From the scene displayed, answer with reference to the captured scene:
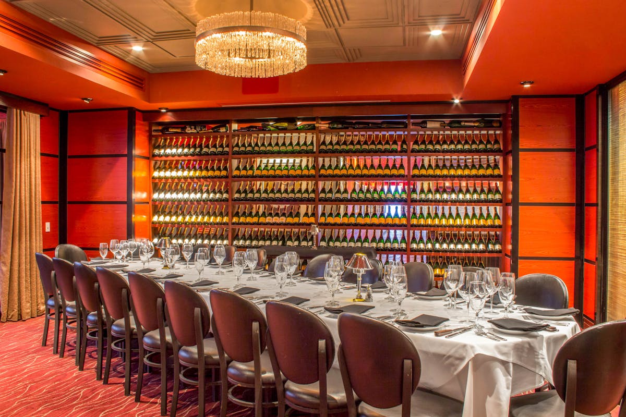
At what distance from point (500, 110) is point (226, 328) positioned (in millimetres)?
4613

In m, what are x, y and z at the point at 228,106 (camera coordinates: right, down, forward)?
(-1.11, -1.35, 6.09)

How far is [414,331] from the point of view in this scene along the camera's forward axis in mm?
2160

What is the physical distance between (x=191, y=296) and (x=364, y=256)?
3.38 feet

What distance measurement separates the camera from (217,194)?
6578mm

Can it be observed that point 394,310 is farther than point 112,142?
No

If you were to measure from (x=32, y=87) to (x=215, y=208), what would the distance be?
2.68m

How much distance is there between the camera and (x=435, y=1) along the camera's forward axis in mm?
3832

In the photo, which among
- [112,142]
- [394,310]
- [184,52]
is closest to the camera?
[394,310]

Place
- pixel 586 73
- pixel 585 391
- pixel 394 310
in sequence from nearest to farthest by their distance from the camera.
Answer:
pixel 585 391 < pixel 394 310 < pixel 586 73

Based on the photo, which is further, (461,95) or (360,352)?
(461,95)

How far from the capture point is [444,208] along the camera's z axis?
6102mm

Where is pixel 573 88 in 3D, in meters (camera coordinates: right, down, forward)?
(2.81, -1.29, 4.98)

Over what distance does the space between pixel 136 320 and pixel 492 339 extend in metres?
2.22

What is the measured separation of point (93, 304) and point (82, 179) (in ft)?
11.8

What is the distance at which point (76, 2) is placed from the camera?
12.9 ft

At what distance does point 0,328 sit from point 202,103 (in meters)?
3.47

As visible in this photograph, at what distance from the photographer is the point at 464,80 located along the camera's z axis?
16.7 ft

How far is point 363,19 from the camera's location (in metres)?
4.21

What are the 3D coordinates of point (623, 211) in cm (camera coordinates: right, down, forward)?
(293, 3, 436)

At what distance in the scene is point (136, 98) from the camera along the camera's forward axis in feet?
18.9

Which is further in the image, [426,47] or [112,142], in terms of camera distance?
[112,142]

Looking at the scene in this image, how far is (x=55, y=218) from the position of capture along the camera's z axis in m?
6.43
